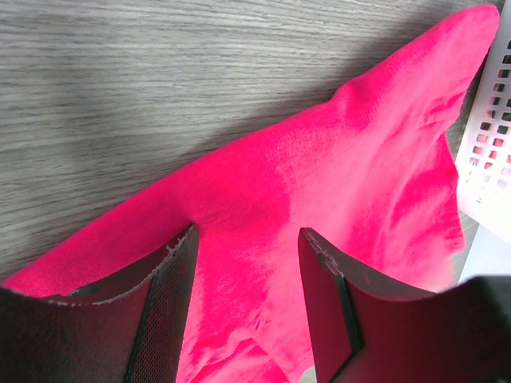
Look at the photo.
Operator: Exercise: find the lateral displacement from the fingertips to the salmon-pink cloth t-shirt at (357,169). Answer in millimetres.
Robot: 64 mm right
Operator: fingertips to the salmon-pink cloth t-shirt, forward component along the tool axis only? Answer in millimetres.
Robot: about 48 mm
